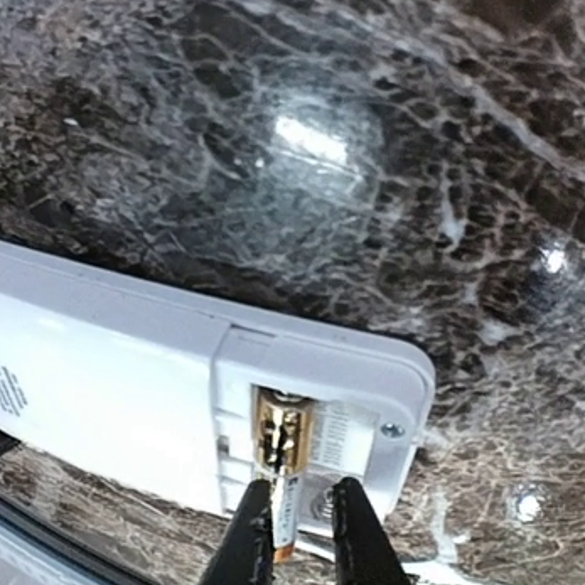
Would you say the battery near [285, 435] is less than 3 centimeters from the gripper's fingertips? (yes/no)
Yes.
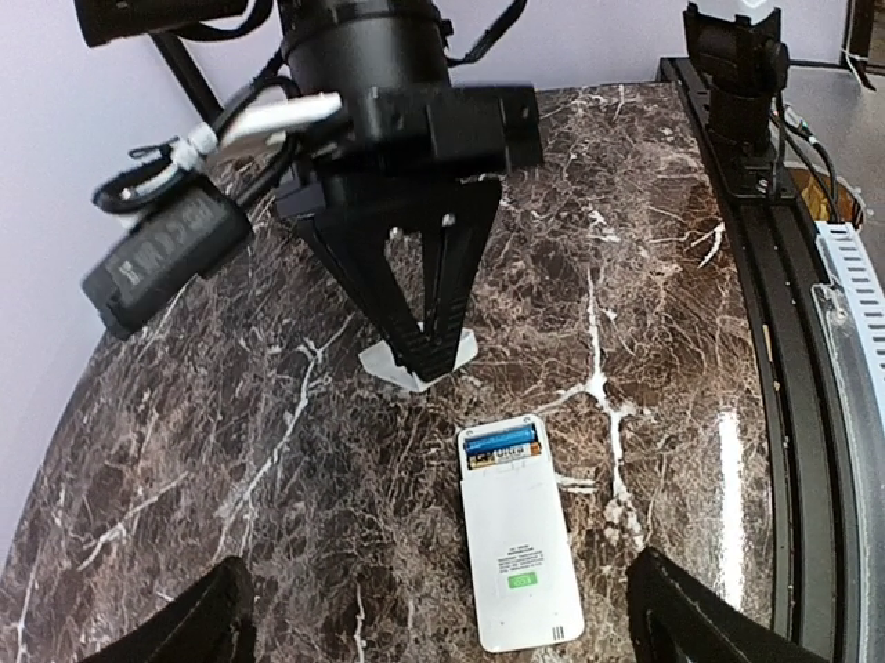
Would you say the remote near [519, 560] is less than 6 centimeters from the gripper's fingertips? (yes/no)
No.
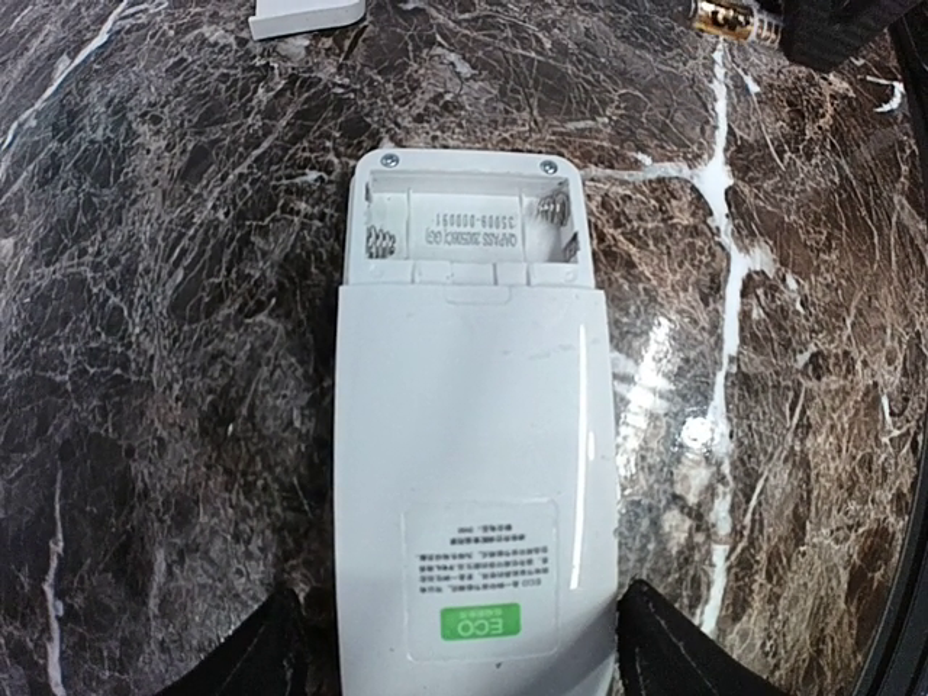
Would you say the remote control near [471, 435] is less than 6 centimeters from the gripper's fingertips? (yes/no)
Yes.
